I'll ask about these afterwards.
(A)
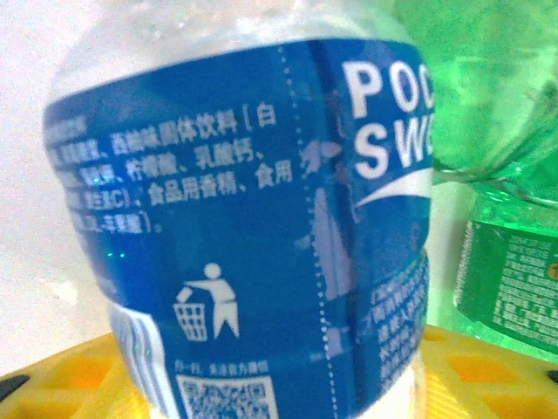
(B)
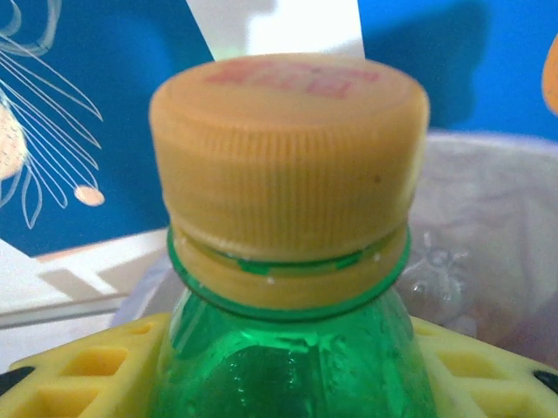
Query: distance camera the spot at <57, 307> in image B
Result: 64.1cm.
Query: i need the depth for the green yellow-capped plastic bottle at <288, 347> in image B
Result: 6.0cm.
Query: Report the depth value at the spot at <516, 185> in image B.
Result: 18.2cm.
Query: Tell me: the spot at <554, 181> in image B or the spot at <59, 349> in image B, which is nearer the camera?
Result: The spot at <59, 349> in image B.
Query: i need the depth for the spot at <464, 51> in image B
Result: 28.2cm.
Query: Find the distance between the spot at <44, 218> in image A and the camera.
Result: 8.7cm.
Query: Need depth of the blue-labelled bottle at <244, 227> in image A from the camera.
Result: 4.9cm.
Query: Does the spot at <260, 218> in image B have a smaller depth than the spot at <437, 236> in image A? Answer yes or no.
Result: Yes.
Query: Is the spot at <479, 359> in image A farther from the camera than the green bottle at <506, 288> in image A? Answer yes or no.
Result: No.
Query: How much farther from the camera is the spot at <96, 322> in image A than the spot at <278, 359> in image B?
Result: 3.6cm.
